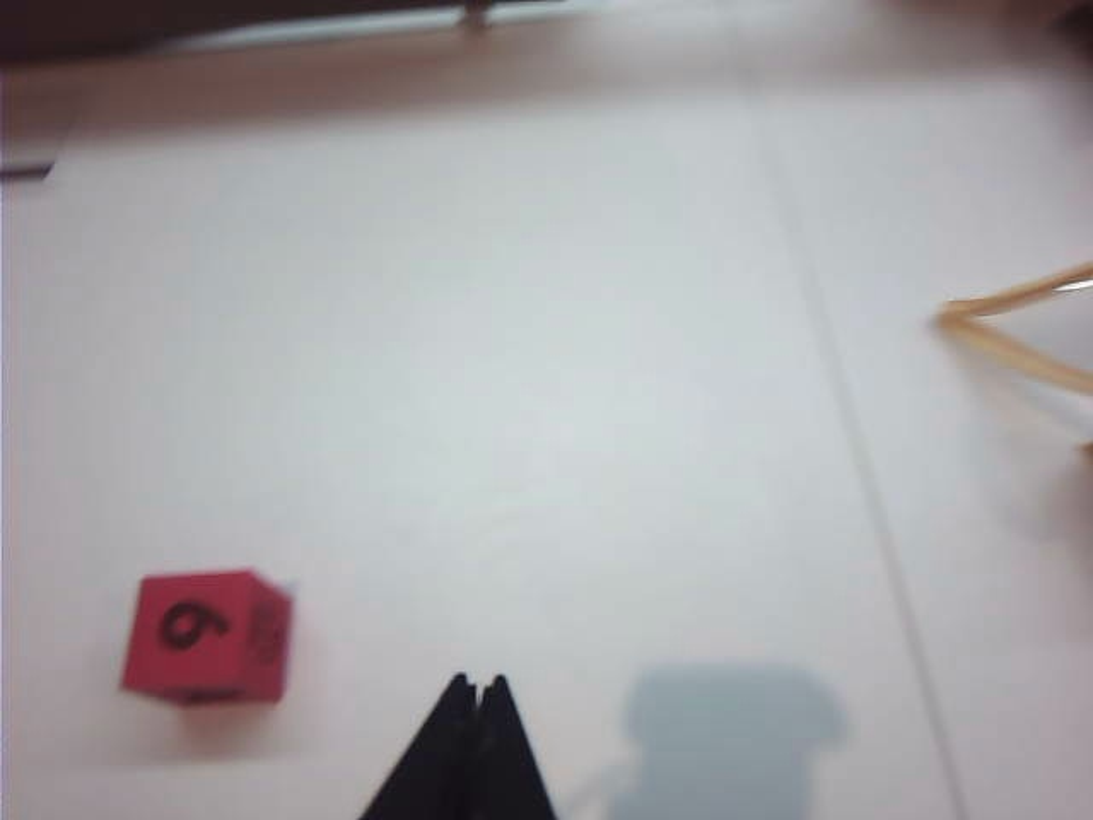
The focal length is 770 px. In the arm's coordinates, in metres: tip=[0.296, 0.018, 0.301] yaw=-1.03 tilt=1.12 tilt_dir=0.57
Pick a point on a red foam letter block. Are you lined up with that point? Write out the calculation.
Red foam letter block: at (210, 631)
Going straight down, the gripper lands: below the picture
Error right in the picture: about -0.155 m
Error up in the picture: about 0.077 m
Picture right, in the arm's axes = (cos(yaw), sin(yaw)) = (cos(-1.03), sin(-1.03)) = (0.515, -0.857)
Picture up, in the arm's axes = (-sin(yaw), cos(yaw)) = (0.857, 0.515)
Move = error right * picture right + error up * picture up = -0.155 * (0.515, -0.857) + 0.077 * (0.857, 0.515) = (-0.014, 0.172) m
New position = tip + move = (0.296, 0.018) + (-0.014, 0.172) = (0.282, 0.190) m
Length of the move = sqrt((-0.014)^2 + 0.172^2) = 0.173 m
Lined up (within 0.02 m)? 0.173 >= 0.02, so no
